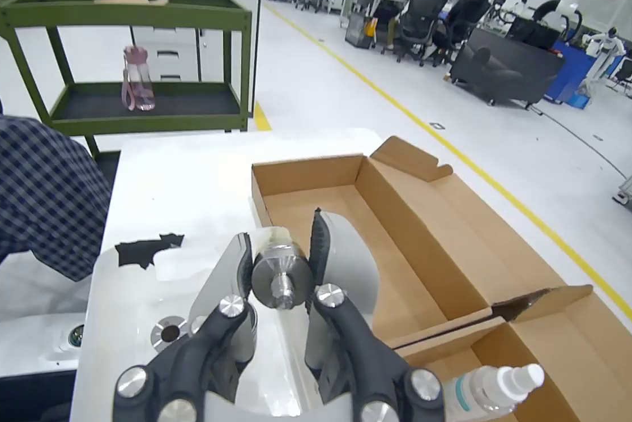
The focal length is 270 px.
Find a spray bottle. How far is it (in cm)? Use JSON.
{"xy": [490, 392], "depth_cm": 20.4}
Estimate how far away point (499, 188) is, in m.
1.81
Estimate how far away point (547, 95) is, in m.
3.67
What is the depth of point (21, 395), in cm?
47.2
